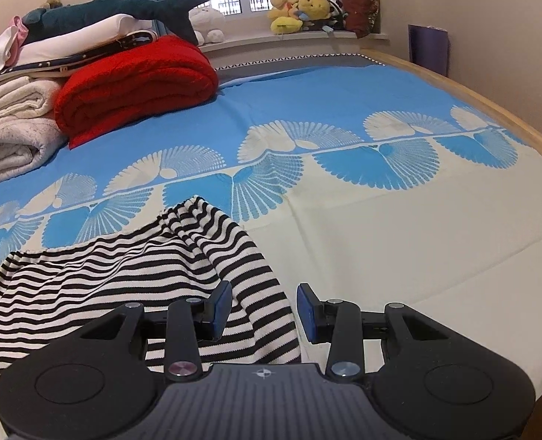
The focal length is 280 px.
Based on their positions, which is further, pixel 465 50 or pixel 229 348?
pixel 465 50

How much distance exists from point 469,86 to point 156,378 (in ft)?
4.87

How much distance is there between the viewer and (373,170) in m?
0.45

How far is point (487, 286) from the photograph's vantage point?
0.26 metres

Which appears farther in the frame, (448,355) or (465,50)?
(465,50)

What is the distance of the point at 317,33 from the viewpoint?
1.14 metres

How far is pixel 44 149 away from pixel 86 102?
0.742 ft

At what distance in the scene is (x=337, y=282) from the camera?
29.8 cm

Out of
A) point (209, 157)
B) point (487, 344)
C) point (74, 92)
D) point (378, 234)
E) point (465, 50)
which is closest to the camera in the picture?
point (487, 344)

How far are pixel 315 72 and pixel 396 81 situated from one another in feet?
1.05

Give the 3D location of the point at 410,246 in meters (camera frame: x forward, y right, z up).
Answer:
(0.321, 0.177, -0.034)

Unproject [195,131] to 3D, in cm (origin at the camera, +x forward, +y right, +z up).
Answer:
(66.2, -19.2, 22.5)

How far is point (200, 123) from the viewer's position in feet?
2.28

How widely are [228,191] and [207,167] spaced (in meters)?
0.10

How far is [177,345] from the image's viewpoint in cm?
6.4

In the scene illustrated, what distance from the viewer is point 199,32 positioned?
1086 mm

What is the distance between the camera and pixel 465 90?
701 millimetres

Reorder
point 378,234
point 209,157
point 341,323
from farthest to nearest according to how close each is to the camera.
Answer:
1. point 209,157
2. point 378,234
3. point 341,323

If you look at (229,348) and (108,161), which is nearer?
(229,348)

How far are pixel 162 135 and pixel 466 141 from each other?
767 mm

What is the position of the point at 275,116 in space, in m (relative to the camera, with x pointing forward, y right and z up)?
(0.665, 0.012, 0.261)

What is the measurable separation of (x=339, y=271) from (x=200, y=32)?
1315mm

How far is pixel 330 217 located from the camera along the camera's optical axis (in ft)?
1.23
